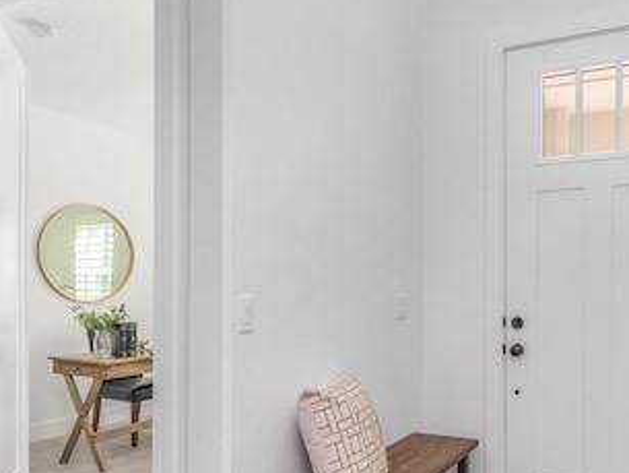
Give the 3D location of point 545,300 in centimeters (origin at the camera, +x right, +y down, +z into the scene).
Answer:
(112, 31, 259)

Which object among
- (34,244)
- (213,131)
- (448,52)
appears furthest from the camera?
(34,244)

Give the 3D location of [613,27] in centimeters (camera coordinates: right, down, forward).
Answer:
(138, -96, 252)

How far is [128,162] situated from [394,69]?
11.6 feet

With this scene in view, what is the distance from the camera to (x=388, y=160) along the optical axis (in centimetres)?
272

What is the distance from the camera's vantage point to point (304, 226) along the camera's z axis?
2.14m

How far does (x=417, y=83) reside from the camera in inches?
118

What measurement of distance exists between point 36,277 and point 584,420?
168 inches

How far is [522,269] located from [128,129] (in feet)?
13.5

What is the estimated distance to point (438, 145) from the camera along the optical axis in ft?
9.81

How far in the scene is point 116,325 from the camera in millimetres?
4574

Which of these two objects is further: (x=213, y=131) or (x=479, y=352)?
(x=479, y=352)

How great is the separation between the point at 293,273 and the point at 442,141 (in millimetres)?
1329

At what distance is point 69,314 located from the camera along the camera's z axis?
5.20 metres

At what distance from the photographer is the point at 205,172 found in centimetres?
186

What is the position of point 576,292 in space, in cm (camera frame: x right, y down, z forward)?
(124, 26, 251)

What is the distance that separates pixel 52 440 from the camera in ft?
16.1

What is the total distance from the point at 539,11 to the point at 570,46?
245 millimetres

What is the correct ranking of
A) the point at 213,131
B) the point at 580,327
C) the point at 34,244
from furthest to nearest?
the point at 34,244
the point at 580,327
the point at 213,131

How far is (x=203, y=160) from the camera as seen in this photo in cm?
187

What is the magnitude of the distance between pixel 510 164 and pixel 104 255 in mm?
3859

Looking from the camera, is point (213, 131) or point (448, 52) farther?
point (448, 52)

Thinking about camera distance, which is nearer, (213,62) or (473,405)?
(213,62)
